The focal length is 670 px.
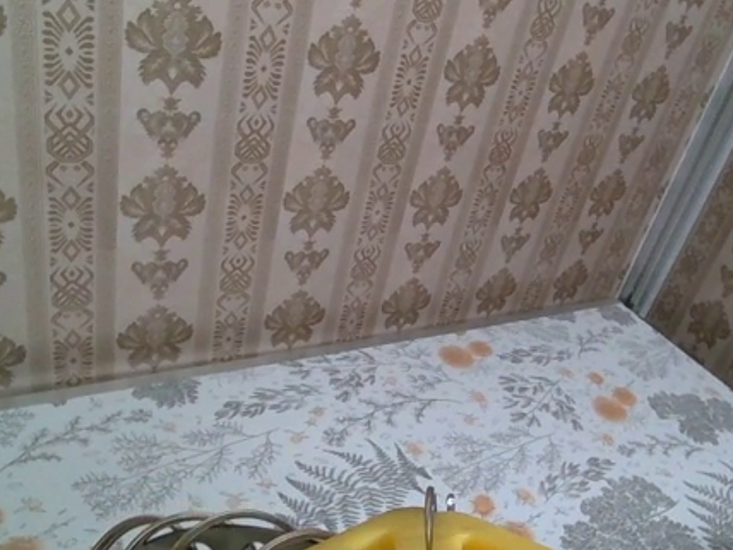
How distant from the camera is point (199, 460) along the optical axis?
552 millimetres

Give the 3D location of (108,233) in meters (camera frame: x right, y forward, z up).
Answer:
(-0.210, 0.563, 0.033)

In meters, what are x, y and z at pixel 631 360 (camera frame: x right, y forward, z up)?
(0.338, 0.827, -0.109)

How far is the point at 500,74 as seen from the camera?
0.67 meters

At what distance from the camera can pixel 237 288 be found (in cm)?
65.4

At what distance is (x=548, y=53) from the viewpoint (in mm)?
685

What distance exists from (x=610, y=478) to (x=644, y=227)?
45.3 centimetres

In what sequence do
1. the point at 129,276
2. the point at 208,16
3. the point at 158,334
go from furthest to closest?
1. the point at 158,334
2. the point at 129,276
3. the point at 208,16

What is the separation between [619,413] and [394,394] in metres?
0.26

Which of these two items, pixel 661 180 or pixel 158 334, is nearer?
pixel 158 334

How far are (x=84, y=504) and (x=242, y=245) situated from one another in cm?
25.4

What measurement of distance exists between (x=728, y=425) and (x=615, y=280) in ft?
0.99

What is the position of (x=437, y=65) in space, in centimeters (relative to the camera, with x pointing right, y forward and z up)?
(6.7, 62.9, 19.6)

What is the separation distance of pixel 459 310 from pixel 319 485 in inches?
13.87

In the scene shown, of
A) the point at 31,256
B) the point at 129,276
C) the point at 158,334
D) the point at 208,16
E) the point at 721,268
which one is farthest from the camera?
the point at 721,268

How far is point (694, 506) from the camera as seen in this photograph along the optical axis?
0.62 metres

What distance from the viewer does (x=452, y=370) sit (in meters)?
0.73

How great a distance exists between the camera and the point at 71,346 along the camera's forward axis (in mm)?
601

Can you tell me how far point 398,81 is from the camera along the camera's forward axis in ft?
2.02

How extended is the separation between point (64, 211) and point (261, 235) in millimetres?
169

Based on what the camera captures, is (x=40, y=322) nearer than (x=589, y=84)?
Yes

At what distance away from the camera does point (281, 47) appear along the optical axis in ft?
1.80

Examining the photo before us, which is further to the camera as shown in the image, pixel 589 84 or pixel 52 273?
pixel 589 84
